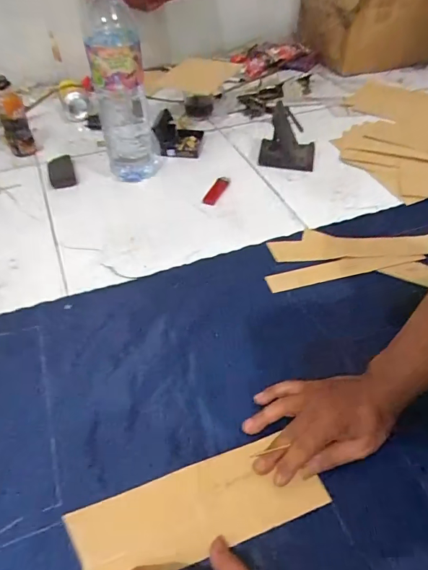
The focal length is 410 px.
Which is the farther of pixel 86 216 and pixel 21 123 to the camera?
pixel 21 123

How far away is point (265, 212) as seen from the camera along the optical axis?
73.0cm

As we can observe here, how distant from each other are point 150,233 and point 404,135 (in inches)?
24.39

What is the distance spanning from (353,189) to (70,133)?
2.176ft

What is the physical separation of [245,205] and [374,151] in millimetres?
335

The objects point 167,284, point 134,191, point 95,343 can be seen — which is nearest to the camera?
point 95,343

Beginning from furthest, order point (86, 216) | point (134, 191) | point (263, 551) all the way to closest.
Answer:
point (134, 191) > point (86, 216) > point (263, 551)

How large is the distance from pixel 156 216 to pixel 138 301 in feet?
0.632

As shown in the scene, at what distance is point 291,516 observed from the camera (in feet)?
1.281

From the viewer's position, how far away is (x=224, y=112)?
100.3cm

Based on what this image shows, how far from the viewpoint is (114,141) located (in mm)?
772

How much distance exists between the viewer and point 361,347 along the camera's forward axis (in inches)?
21.02

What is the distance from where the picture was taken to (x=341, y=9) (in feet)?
3.446

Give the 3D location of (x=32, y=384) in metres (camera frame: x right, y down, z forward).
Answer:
(-0.219, 0.120, 0.487)

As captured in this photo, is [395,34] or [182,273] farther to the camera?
[395,34]

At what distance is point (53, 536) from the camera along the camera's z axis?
0.376 metres

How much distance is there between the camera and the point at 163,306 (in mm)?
570

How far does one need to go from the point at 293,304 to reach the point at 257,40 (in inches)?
42.16

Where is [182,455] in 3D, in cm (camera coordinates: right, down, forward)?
(-3.4, 18.2, 43.2)

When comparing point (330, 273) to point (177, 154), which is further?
point (177, 154)

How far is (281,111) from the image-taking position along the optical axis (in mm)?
968

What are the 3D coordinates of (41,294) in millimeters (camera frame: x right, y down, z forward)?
(-255, 13, 602)

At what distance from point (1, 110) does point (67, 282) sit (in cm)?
42.5
